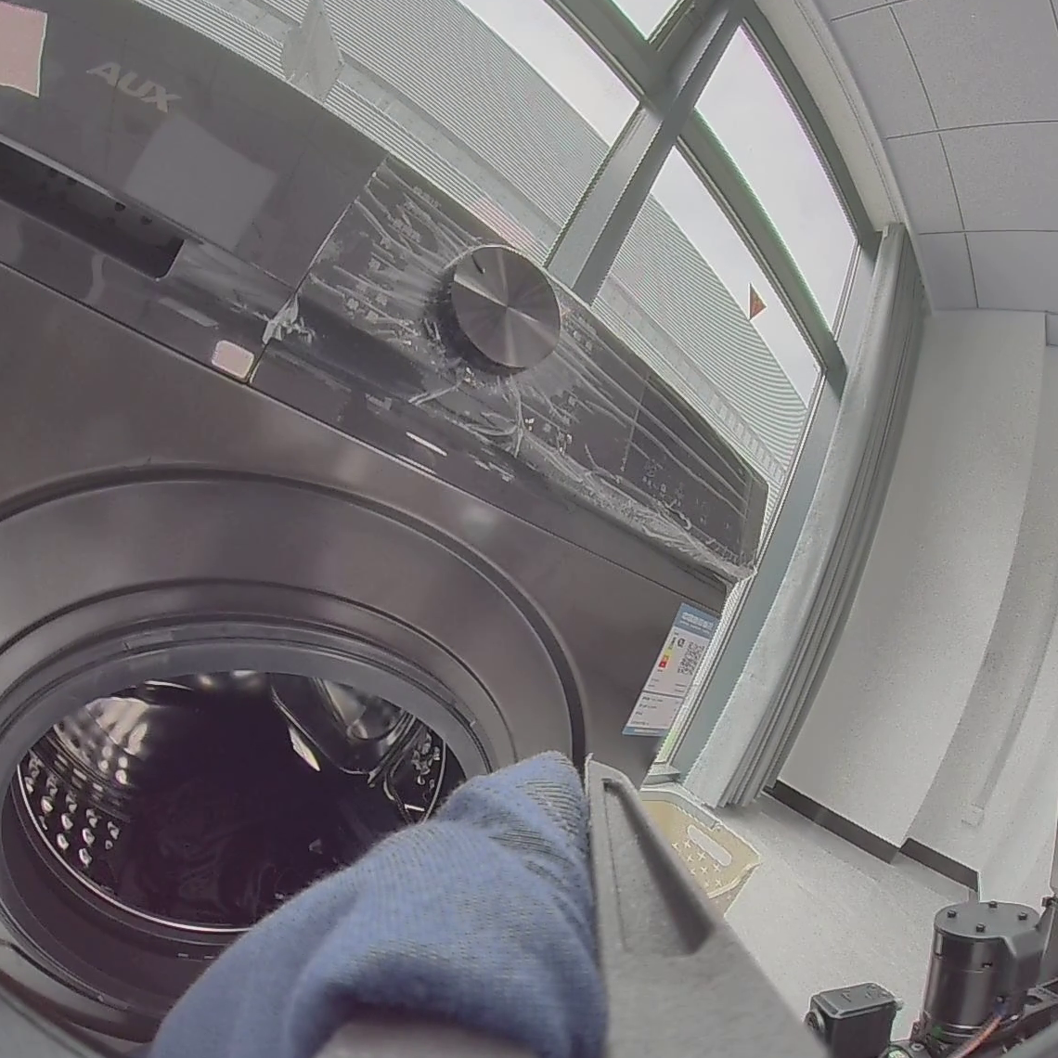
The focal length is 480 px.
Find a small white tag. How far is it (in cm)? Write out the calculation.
Position in the image: (675, 672)
Edges: (644, 735), (702, 611)
Size in the image = √((702 - 644)² + (735 - 611)²) = 137 px
Real size ≈ 11.0 cm
Distance from the camera = focal length × real size / size in the image = 480 × 11.0 / 137 = 38.5 cm
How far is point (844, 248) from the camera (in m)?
1.98
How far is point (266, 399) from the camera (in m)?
0.17
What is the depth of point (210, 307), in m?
0.14
